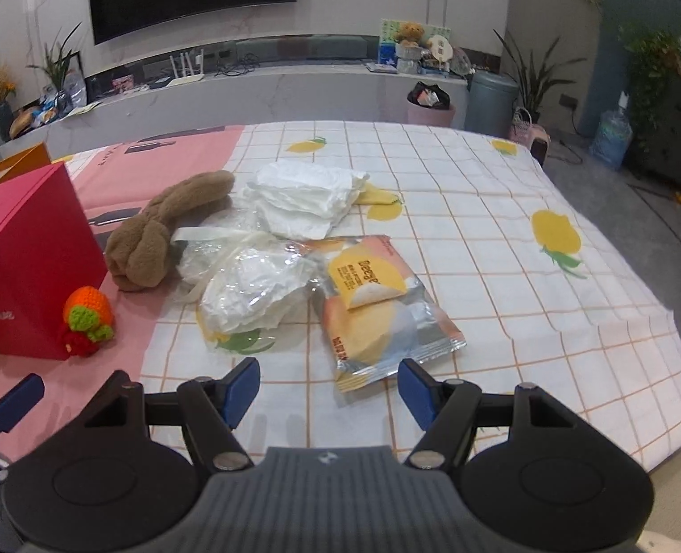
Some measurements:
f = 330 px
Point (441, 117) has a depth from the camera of 125cm.
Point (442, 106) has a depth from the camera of 123cm.
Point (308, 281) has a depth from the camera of 20cm.
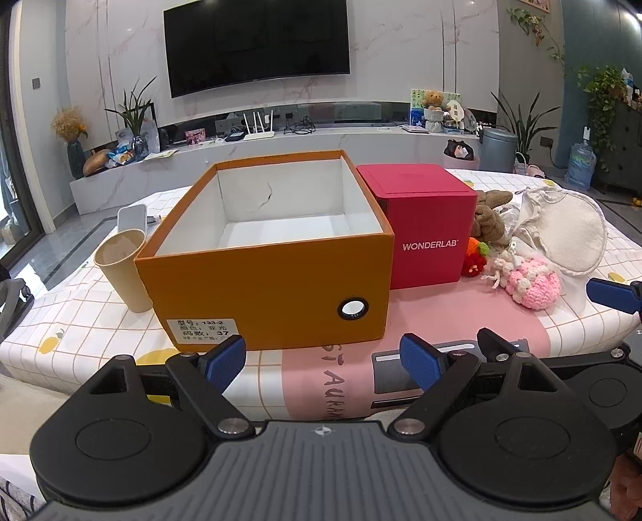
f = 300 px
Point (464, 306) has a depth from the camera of 32cm.
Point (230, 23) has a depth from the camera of 137cm.
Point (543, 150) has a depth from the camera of 202cm.
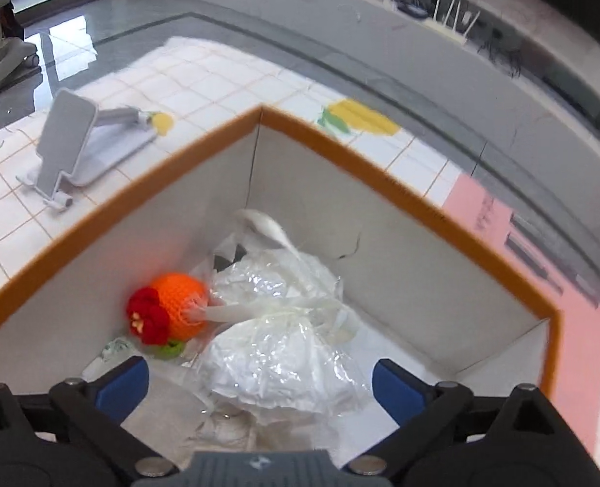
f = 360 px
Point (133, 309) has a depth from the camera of 19cm.
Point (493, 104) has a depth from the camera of 126cm.
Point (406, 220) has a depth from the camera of 19cm.
